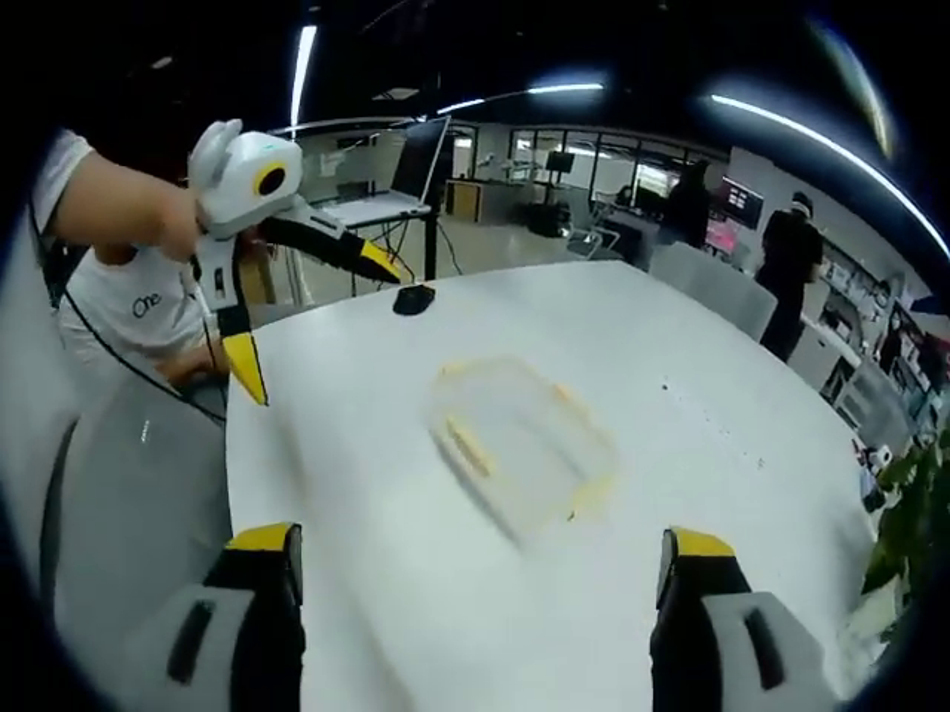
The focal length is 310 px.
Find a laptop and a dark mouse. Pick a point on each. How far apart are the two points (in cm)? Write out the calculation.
Laptop: pixel (404, 200), depth ≈ 73.4 cm
Dark mouse: pixel (413, 300), depth ≈ 54.4 cm
Gap across the image ≈ 34.9 cm
Depth gap = 73.4 - 54.4 = 19.0 cm
Distance = √(gap across the image² + depth gap²) = √(34.9² + 19.0²) = 39.7 cm
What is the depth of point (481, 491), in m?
0.285
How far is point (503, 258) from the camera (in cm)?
313.1
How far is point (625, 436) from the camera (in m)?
0.353
